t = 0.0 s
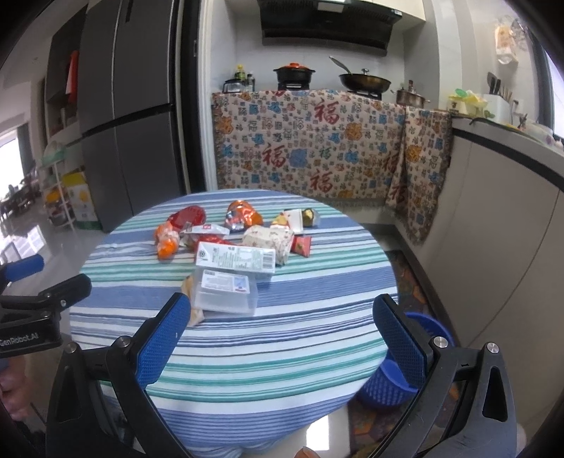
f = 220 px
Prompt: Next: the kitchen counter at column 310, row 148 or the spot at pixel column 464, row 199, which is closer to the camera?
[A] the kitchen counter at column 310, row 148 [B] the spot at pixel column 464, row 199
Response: B

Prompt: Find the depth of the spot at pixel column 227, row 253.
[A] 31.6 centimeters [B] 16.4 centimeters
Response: A

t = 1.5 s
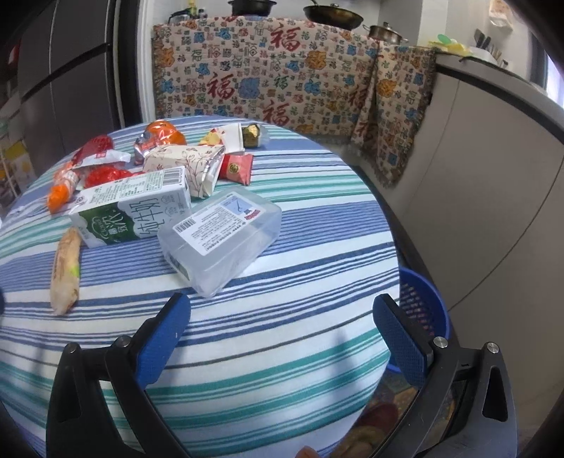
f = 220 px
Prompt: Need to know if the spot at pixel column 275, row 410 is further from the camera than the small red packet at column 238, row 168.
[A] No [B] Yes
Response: A

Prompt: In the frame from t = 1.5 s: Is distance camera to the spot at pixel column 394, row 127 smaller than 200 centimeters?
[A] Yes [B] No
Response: A

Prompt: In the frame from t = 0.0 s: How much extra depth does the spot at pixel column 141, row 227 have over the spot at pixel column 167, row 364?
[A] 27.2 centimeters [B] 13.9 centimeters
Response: A

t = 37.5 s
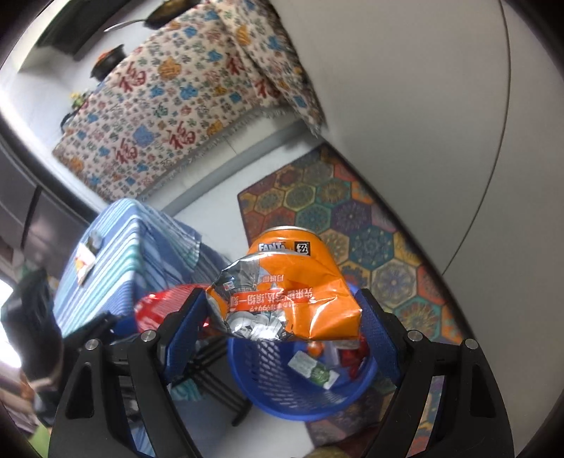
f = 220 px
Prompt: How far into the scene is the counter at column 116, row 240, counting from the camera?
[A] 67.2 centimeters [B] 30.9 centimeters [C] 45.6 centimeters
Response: B

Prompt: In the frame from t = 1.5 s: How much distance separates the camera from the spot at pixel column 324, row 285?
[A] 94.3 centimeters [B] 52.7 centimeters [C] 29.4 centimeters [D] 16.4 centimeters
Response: D

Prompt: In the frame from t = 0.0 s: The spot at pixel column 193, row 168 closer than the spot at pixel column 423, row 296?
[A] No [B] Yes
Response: A

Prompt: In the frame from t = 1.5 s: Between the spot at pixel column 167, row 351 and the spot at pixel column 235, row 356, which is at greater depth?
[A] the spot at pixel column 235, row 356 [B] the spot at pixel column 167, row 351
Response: A

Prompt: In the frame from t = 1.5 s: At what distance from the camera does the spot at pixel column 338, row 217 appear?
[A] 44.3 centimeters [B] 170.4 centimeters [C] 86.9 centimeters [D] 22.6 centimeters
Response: D

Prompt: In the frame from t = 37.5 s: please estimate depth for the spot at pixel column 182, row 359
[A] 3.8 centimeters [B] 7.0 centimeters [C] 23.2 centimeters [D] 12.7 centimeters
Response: B

